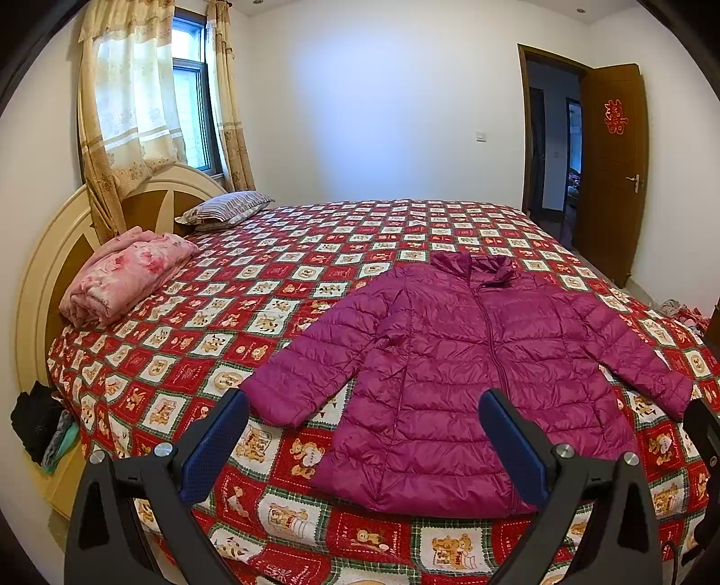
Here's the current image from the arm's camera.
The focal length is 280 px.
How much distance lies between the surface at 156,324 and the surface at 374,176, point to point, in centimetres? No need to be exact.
Approx. 216 centimetres.
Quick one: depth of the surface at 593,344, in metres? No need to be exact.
Approx. 0.39 metres.
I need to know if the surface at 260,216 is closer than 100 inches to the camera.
Yes.
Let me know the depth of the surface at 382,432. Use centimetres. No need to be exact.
Approx. 33 centimetres.
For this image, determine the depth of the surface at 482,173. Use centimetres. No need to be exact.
Approx. 210 centimetres.
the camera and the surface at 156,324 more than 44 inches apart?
No.
